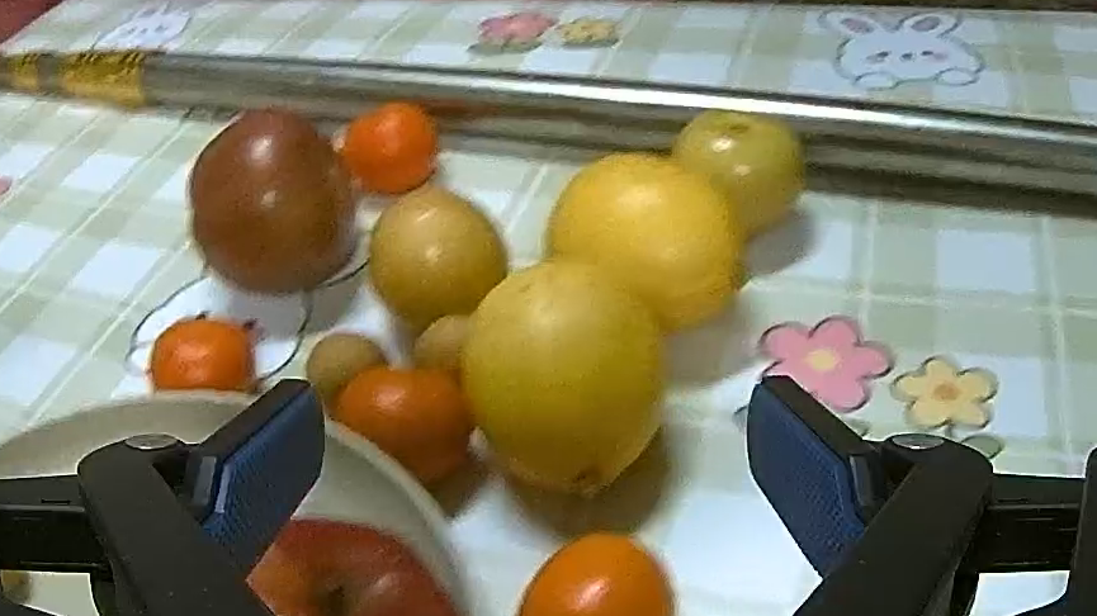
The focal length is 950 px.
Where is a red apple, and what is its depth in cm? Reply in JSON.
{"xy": [359, 587], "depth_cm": 17.7}
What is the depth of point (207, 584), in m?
0.07
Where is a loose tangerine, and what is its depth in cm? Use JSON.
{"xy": [596, 593], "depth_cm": 19.1}
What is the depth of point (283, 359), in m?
0.31
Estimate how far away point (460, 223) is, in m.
0.30
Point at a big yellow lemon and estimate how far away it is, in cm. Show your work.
Position in the image: (568, 372)
Opposite edges: (485, 297), (640, 452)
Size in pixels = sqrt((640 - 485)^2 + (452 - 297)^2) = 219 px
Physical size ≈ 5.7 cm
Depth = focal length * physical size / size in pixels = 950 * 5.7 / 219 = 24.7 cm
